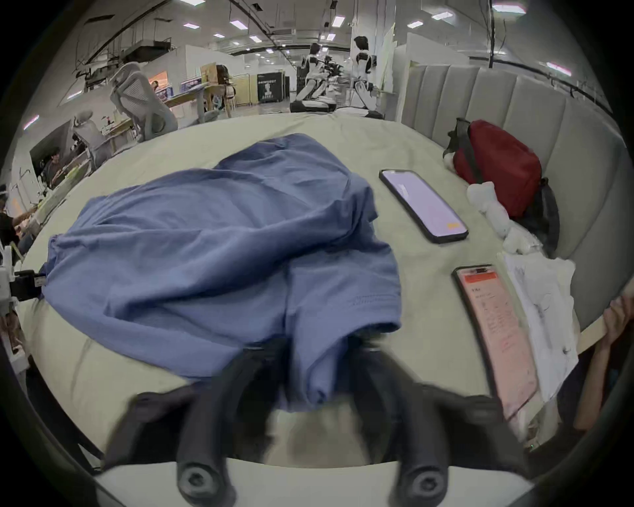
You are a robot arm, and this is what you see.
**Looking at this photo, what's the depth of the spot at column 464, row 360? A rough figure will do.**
107 millimetres

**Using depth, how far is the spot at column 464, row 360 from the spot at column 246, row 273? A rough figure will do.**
186 millimetres

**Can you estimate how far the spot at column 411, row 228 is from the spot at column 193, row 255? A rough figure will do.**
225 millimetres

